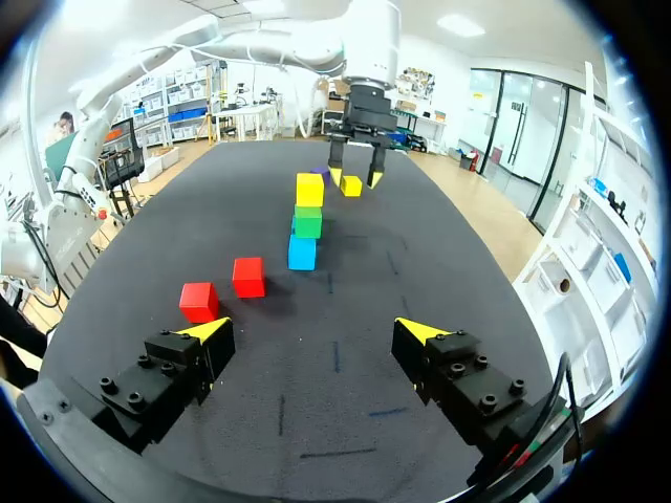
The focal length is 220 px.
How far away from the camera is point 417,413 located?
13.5 centimetres

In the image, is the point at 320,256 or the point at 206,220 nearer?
the point at 320,256

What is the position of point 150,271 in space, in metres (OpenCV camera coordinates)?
(-0.228, 0.037, 0.230)

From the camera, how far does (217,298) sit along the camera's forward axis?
21.6cm

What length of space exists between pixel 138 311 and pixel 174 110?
5034 millimetres

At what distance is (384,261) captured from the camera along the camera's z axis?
0.923 feet

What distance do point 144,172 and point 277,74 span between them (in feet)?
8.972

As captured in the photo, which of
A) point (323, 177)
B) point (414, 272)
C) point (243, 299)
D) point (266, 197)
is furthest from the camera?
point (323, 177)

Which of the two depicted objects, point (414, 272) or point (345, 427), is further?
point (414, 272)

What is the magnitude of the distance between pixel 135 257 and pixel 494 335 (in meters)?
0.498

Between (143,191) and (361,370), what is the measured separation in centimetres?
292.7

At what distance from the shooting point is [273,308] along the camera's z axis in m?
0.215

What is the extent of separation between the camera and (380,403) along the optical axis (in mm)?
145

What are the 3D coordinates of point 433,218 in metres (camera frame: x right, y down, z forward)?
(0.211, -0.049, 0.380)

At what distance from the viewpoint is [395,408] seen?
0.141 meters

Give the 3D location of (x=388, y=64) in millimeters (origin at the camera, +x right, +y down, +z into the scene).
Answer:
(107, -288, 255)

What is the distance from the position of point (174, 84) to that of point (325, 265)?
196.17 inches

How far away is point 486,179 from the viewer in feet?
10.441

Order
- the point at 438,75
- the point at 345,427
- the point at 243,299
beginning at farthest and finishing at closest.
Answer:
the point at 438,75 → the point at 243,299 → the point at 345,427

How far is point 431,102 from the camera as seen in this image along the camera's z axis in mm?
3429

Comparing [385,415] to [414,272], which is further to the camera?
[414,272]

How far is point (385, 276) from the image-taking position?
0.858 ft

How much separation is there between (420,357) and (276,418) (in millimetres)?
135
